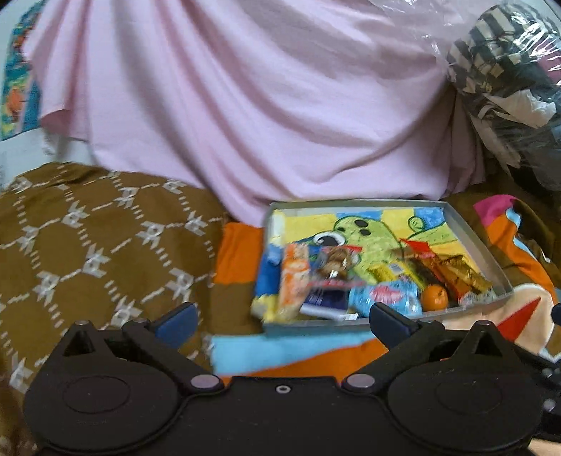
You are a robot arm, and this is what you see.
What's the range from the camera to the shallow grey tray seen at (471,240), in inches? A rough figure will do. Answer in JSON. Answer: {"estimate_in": 15}
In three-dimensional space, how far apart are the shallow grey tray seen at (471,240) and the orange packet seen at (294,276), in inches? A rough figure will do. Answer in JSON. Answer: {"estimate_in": 12}
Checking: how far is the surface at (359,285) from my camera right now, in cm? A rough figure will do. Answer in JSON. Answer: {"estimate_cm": 29}
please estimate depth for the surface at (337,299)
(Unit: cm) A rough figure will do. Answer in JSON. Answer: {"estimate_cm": 26}
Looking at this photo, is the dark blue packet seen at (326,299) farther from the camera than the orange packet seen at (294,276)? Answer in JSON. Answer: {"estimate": false}
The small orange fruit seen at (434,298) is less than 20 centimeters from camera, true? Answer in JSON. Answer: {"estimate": false}
